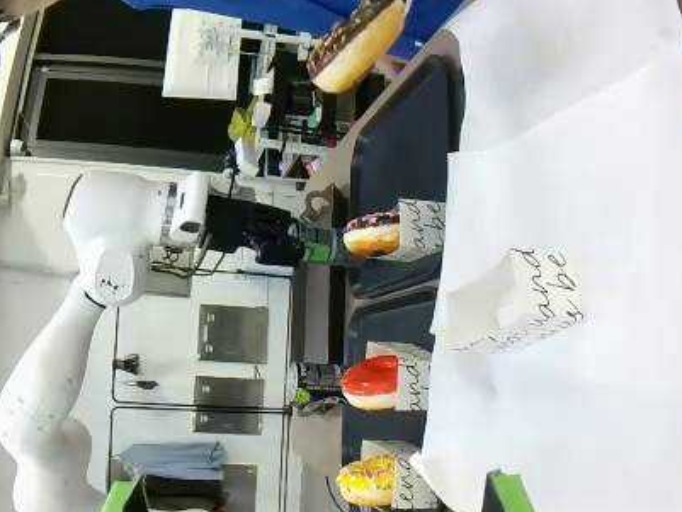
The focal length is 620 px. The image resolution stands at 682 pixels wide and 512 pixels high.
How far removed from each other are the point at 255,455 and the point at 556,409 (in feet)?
14.227

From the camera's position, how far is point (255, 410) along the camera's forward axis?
4.522 meters

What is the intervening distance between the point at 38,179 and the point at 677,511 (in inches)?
196.87

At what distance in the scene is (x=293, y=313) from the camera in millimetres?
1226

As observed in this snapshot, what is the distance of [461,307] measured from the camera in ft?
1.619

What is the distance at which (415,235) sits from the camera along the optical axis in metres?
0.623

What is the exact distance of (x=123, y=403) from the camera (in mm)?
4289

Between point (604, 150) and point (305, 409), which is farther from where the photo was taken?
point (305, 409)

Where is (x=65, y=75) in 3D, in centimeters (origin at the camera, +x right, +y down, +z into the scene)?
(-223.5, -153.1, 459.0)

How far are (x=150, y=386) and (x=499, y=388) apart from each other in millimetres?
4258

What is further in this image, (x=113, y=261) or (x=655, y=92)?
(x=113, y=261)

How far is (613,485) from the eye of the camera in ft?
1.140

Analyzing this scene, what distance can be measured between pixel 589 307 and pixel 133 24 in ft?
16.486

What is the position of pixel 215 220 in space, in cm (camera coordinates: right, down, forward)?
(-16.0, -4.7, 77.7)

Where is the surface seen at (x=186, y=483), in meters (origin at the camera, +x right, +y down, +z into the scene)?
(-1.150, 1.697, 4.281)

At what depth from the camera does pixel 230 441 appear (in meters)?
4.423

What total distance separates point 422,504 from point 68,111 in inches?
191.00

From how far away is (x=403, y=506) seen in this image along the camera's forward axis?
0.579 m

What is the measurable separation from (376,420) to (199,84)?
2.475 m

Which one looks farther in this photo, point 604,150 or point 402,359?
point 402,359

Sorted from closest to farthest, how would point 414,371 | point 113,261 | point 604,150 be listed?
point 604,150
point 414,371
point 113,261

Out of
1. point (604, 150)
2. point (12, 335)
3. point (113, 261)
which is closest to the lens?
point (604, 150)

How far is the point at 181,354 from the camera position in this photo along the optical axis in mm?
4467
